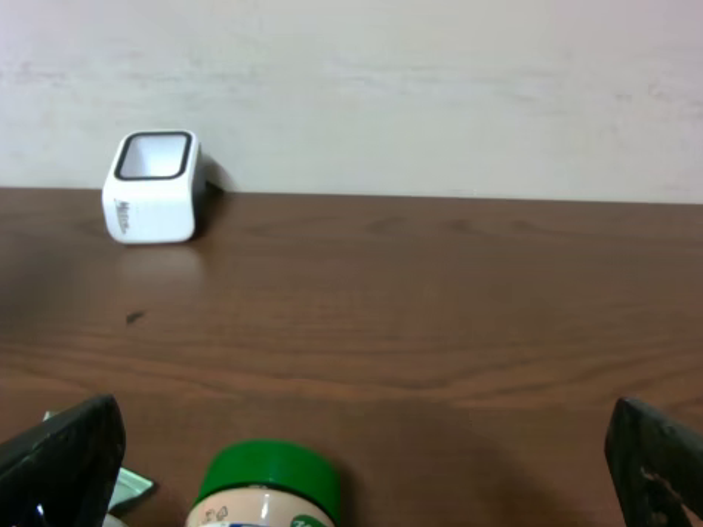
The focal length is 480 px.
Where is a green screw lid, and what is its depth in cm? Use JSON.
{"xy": [273, 464], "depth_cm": 20.5}
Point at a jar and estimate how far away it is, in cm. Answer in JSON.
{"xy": [270, 493], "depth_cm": 19.4}
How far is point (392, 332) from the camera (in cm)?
38.6
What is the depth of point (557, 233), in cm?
54.2
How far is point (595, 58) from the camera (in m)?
0.534
